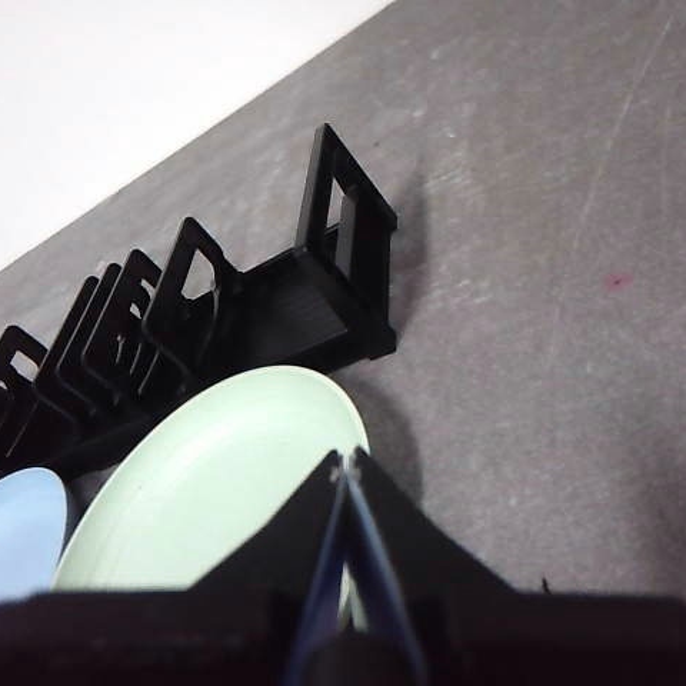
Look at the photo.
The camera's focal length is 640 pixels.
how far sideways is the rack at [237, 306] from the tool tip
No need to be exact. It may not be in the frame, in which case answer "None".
Should be 74mm to the left.
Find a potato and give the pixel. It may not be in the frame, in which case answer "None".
None
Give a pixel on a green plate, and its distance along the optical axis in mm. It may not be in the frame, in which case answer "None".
[222, 480], 337mm
